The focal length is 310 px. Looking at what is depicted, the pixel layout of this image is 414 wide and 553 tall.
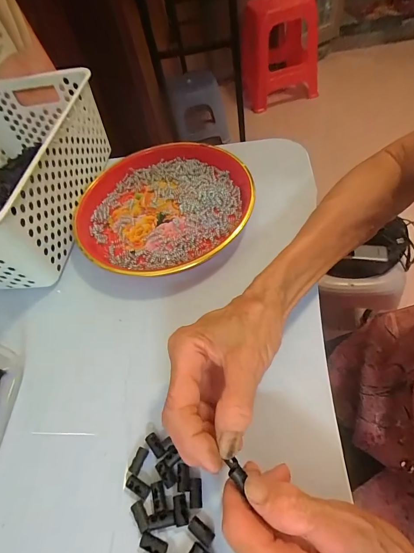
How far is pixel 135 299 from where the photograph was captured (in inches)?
13.06

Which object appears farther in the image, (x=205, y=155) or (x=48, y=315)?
(x=205, y=155)

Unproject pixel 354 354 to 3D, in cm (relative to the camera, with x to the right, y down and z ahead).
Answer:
(18.4, 9.7, 37.9)

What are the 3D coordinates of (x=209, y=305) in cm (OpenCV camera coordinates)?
(0.2, 3.1, 32.8)

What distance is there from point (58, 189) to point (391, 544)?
1.338 ft

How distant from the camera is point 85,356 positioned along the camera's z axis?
32.0 centimetres

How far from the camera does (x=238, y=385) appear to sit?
0.621 ft

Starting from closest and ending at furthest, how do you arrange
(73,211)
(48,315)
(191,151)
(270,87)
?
(48,315) → (73,211) → (191,151) → (270,87)

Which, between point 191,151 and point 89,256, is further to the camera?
point 191,151

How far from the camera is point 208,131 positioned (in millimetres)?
1917

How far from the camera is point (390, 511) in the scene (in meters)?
0.297

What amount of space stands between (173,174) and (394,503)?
44.8 centimetres

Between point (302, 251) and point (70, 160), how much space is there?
306mm

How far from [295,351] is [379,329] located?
0.659 feet

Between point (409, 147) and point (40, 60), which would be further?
point (40, 60)

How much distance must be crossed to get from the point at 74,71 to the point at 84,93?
4.3 cm

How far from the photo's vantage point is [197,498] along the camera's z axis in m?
0.215

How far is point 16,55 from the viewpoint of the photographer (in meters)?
0.432

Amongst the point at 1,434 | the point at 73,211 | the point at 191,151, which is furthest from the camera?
the point at 191,151

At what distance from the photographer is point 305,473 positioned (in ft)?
0.711

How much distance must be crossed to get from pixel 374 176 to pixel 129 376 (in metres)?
0.302

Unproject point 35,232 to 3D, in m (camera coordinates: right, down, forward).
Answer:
(-0.176, -0.045, 0.314)

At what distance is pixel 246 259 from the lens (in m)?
0.342
